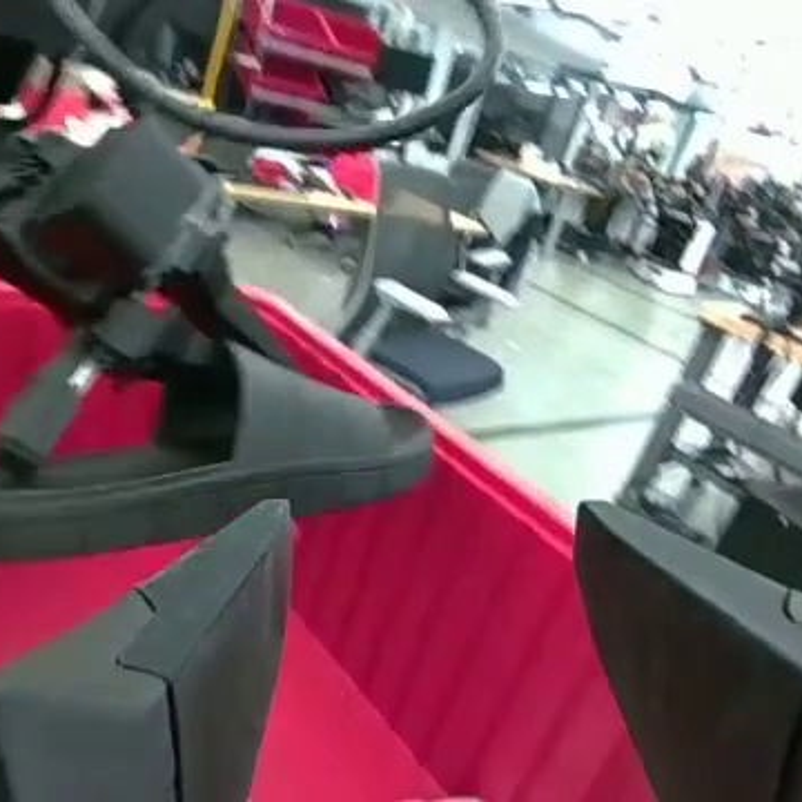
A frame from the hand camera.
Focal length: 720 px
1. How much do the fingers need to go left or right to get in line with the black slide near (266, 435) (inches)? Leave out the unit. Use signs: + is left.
2.0
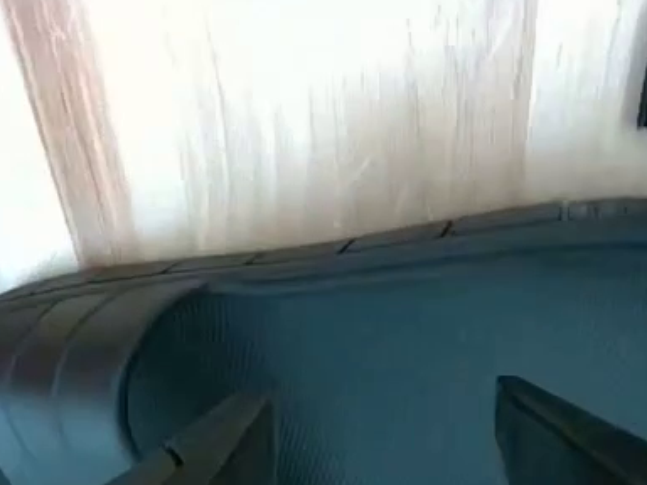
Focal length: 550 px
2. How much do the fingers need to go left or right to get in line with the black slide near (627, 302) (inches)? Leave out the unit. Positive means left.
-2.0
